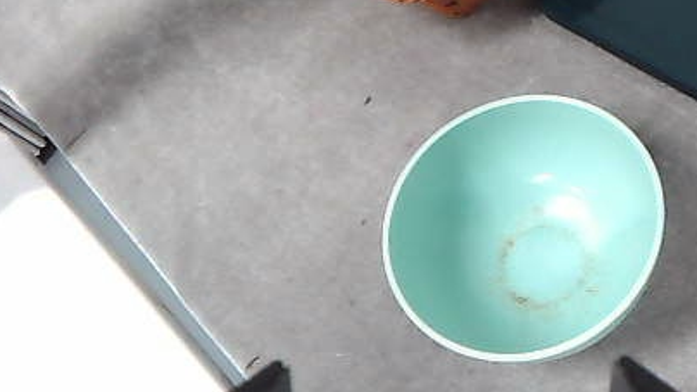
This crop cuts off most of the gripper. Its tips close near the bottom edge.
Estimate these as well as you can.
Query: How far does the arm still need to advance before the fingertips are even with the teal-green bowl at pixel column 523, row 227 (mm)?
Result: That'd be 246 mm.
Query: What lateral offset do the fingertips have to make up to be aligned with the teal-green bowl (mm)?
Result: Just about 37 mm right.
